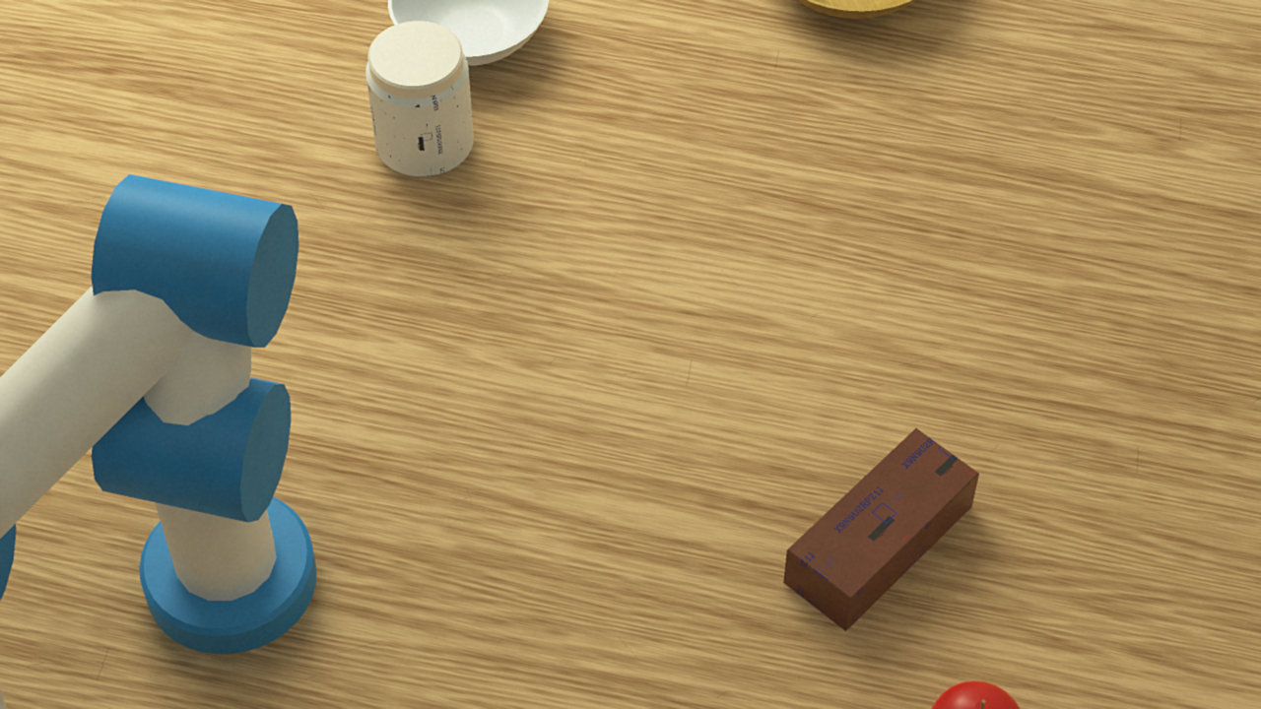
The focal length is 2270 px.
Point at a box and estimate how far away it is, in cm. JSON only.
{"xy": [880, 529], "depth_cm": 168.6}
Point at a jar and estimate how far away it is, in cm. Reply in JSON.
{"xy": [420, 98], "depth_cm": 188.0}
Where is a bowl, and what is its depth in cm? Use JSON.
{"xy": [477, 23], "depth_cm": 206.4}
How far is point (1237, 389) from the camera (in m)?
1.82
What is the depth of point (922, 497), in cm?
170.2
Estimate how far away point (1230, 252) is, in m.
1.91
